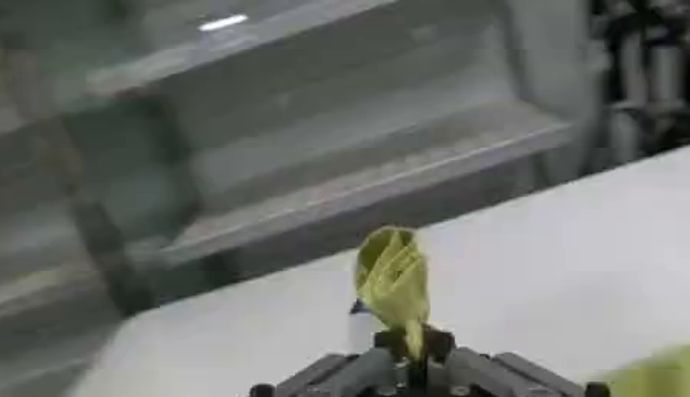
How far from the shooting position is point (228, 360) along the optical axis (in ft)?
1.532

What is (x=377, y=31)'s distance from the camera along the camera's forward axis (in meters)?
1.304

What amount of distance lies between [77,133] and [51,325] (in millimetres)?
688

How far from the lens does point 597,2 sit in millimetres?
1189

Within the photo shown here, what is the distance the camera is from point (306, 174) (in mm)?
1299

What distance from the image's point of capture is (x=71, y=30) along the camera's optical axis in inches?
43.22

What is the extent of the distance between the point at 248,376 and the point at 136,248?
68.7cm

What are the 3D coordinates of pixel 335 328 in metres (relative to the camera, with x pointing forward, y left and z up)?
(0.458, 0.008, -0.118)

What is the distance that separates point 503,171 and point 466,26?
0.394m

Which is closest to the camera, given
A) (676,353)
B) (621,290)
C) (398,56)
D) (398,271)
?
(398,271)

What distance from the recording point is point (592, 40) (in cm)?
86.5

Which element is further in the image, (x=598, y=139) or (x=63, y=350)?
(x=63, y=350)

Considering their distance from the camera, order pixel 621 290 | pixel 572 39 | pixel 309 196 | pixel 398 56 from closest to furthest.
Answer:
pixel 621 290, pixel 572 39, pixel 309 196, pixel 398 56

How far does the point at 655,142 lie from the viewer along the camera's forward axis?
108.9cm

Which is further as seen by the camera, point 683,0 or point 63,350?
point 63,350

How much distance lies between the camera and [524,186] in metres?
1.377

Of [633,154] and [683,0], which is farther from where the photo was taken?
[633,154]

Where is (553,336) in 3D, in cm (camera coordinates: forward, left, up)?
(34.7, -14.9, -9.8)

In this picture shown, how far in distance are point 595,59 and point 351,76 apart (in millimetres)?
634

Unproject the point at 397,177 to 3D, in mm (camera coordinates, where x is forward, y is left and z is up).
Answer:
(1048, -109, 42)

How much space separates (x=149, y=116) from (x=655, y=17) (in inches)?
46.81

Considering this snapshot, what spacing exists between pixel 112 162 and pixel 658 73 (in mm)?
1151

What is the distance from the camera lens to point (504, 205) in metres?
0.588
